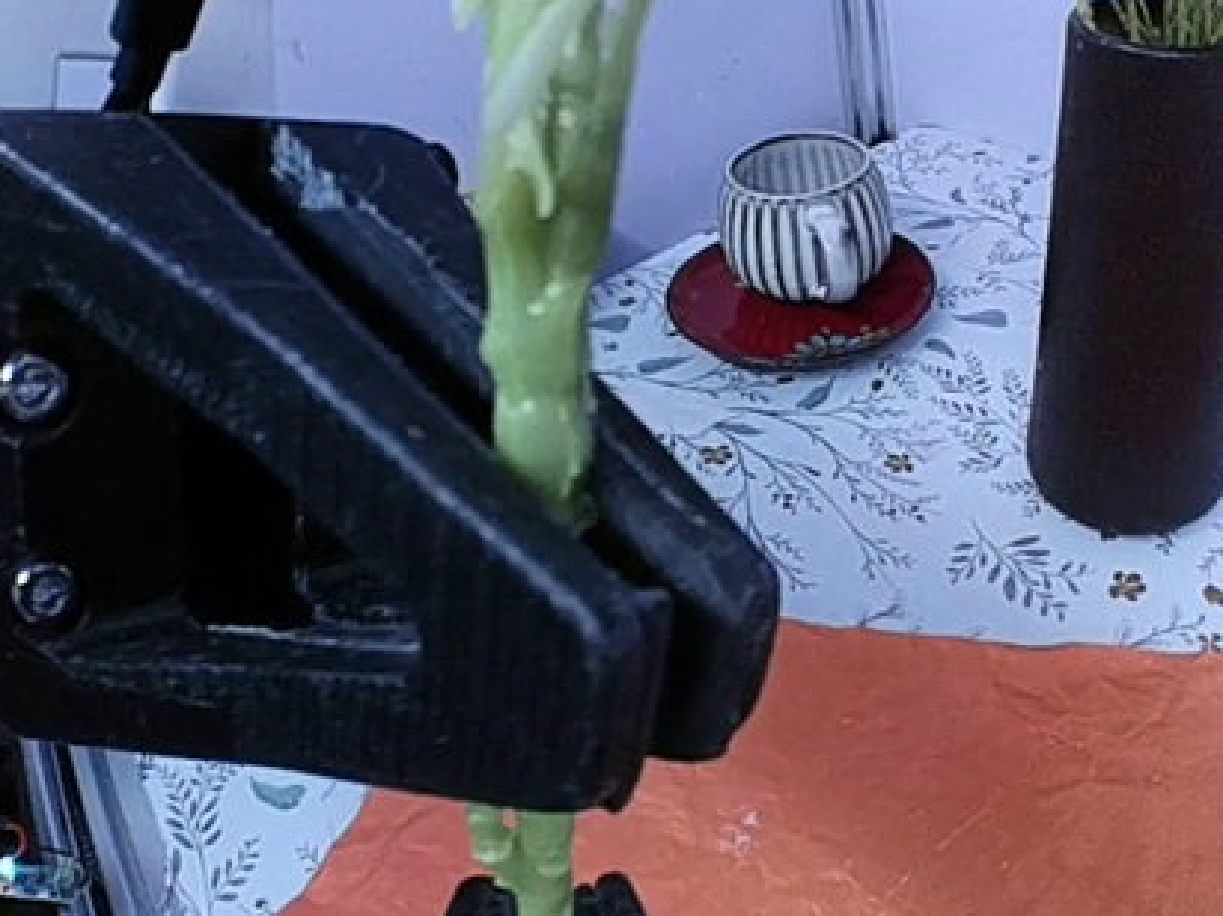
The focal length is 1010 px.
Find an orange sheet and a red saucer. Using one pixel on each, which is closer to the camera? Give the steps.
Orange sheet: at (992, 878), depth ≈ 28.3 cm
Red saucer: at (748, 328), depth ≈ 55.6 cm
Compare the depths: 28.3 < 55.6
Answer: orange sheet
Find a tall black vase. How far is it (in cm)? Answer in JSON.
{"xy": [1159, 147], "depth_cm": 29.1}
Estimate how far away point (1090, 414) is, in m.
0.363
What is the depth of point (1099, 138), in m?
0.307
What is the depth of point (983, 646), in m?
0.362
